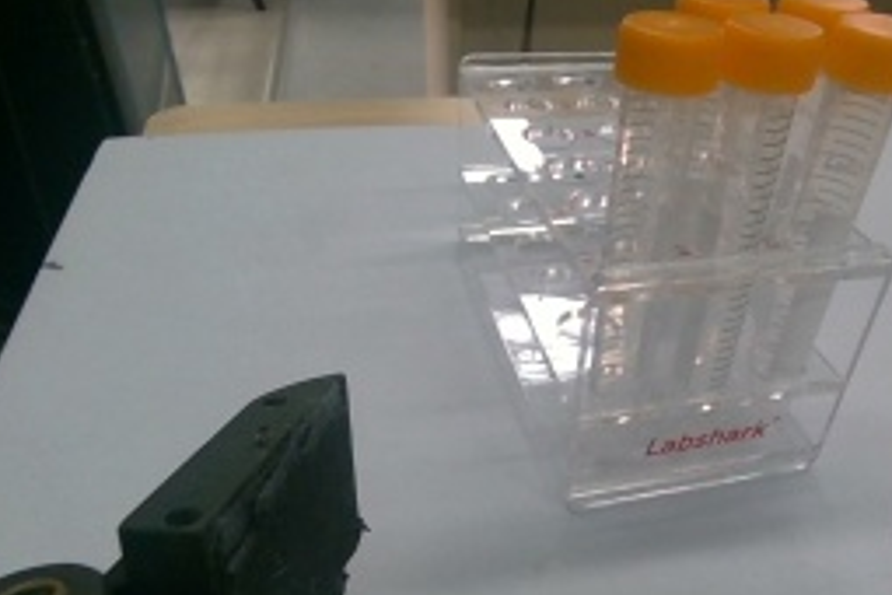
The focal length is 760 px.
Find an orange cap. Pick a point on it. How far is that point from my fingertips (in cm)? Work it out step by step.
Where the fingertips would meet: pixel (619, 423), depth ≈ 11.2 cm
Orange cap: pixel (669, 50), depth ≈ 14.3 cm
Forward = object depth - fingertip depth = 14.3 - 11.2 = 3.1 cm
Right of the fingertips ≈ 1.2 cm
Down from the fingertips ≈ -7.0 cm
Distance = √(forward² + right² + down²) = √(3.1² + 1.2² + (-7.0)²) = 7.7 cm
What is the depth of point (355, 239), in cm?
31.6
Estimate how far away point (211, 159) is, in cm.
36.6
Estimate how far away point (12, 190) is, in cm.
114.5
